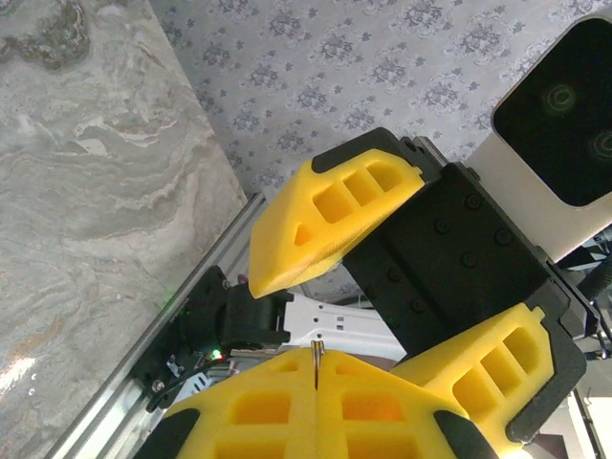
(1) At what distance from the camera does the spot at pixel 106,96 appear (centimetres)? Number only.
Solution: 44.7
(2) is the key seen at 316,354 further away than 12 cm from cam
True or false?
Solution: False.
(3) Give me the depth of the spot at pixel 88,334. (Unit: centimetres) Number only.
Solution: 37.8
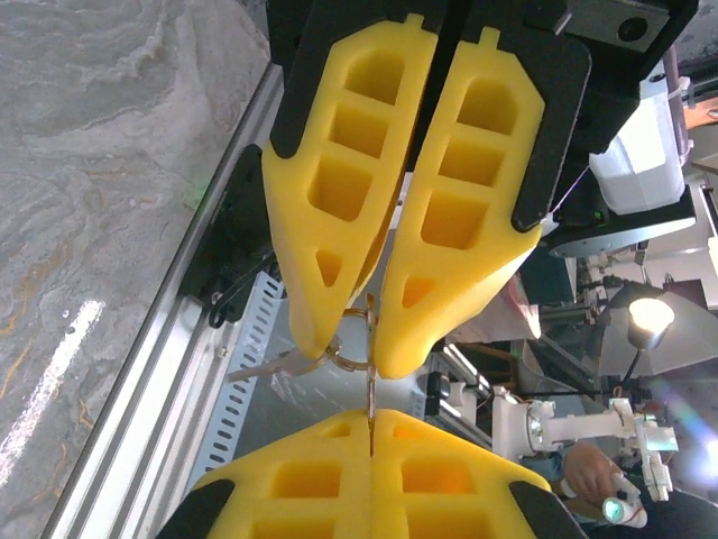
(4) At what distance from the camera does the lamp seen at 650,318 appear (centimetres)? Number only.
Solution: 136.1
(5) is the spot at pixel 304,204 further away than 13 cm from cam
True or false?
Solution: False.
(6) Give me the depth of the spot at pixel 21,381. (Unit: centimetres) Number only.
Solution: 28.8
